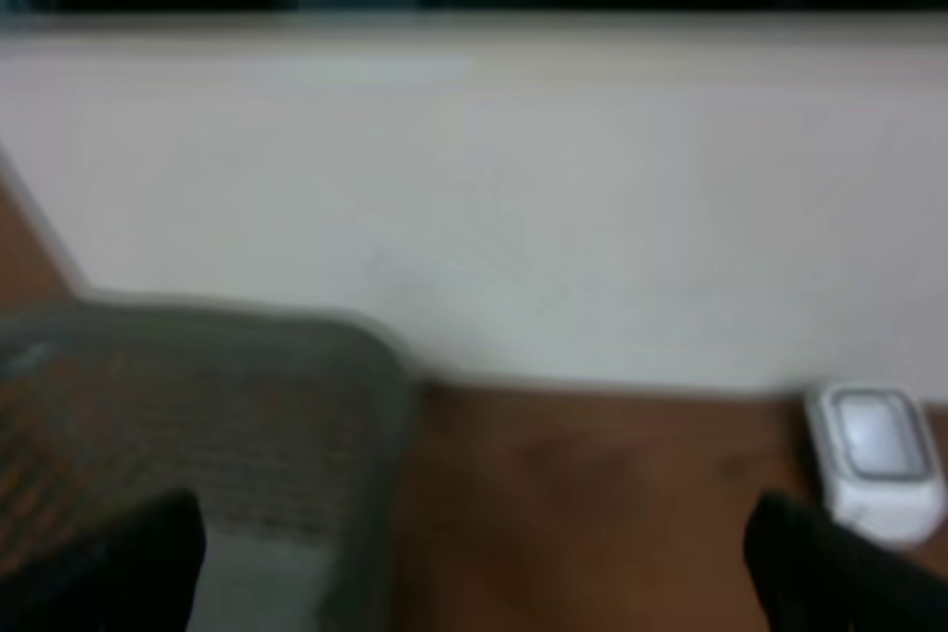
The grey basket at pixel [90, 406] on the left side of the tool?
yep

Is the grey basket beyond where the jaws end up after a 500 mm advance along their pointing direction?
nope

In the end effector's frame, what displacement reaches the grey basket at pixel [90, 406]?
274 mm to the left, 164 mm down and 265 mm forward

